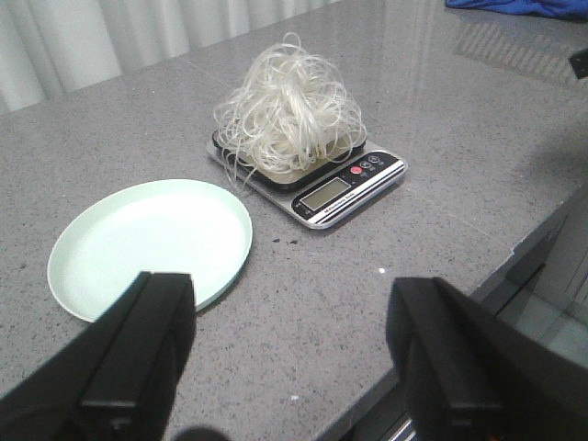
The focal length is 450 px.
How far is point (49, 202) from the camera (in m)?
0.506
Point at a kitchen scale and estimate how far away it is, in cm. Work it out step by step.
Location: (319, 195)
Endpoints: (269, 199), (405, 172)
Span in pixels = sqrt((405 - 269)^2 + (199 - 172)^2) = 139 px
Real span: about 14.9 cm
Depth = focal length * real span / span in pixels = 450 * 14.9 / 139 = 48.2 cm
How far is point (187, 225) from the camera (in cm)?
45.4
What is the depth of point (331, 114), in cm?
46.7
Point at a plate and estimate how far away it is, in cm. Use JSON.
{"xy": [175, 225], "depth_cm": 45.6}
